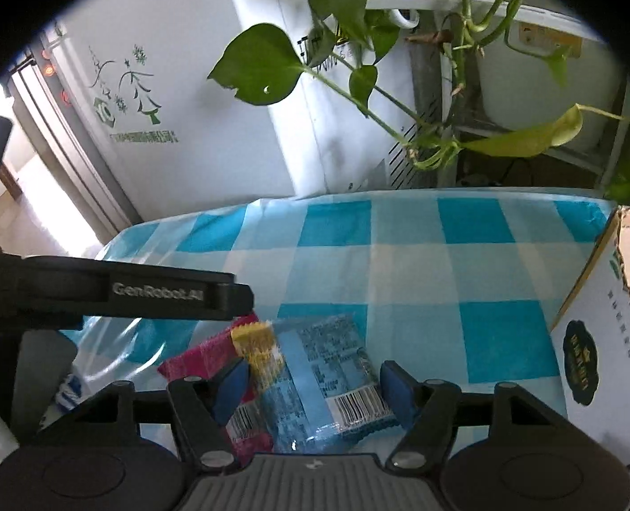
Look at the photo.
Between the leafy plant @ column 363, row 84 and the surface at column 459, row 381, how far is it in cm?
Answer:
28.1
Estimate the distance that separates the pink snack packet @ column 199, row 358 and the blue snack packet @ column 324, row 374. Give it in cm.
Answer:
7.2
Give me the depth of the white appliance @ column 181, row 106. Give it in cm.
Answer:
28.2
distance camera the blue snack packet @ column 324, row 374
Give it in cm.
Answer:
14.4
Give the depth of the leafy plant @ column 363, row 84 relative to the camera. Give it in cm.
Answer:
30.0
